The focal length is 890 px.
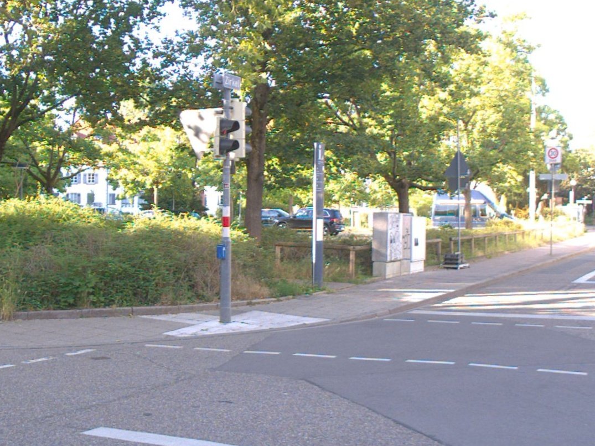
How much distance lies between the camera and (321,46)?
22.2 metres

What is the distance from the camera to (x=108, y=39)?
24.6 metres

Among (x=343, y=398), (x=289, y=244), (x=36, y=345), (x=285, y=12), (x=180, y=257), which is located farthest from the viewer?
(x=289, y=244)

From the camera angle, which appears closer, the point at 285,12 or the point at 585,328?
the point at 585,328

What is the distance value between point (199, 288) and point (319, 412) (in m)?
7.82

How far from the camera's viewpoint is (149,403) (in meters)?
7.52

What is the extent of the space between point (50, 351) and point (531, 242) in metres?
31.3

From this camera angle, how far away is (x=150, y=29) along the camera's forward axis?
26.2 m

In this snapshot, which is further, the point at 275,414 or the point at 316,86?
the point at 316,86

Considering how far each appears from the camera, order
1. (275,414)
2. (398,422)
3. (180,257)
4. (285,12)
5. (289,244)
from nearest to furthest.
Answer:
(398,422), (275,414), (180,257), (285,12), (289,244)

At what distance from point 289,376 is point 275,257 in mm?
12707

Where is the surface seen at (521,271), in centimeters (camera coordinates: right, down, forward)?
(620, 128, 2533)

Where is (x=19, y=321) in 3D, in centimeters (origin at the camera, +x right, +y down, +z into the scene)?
(-392, 133, 1239)

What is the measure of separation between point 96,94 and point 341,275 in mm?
11723

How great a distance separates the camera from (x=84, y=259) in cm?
1364

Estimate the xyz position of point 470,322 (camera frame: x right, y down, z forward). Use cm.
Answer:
(257, 141, 1352)

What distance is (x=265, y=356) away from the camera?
1008cm

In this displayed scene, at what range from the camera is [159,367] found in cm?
936

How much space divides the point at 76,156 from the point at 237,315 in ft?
94.8

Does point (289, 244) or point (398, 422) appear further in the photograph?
point (289, 244)

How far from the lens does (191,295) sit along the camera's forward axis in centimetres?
1431

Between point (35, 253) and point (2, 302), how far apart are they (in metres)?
1.04

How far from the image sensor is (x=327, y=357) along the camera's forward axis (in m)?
9.91
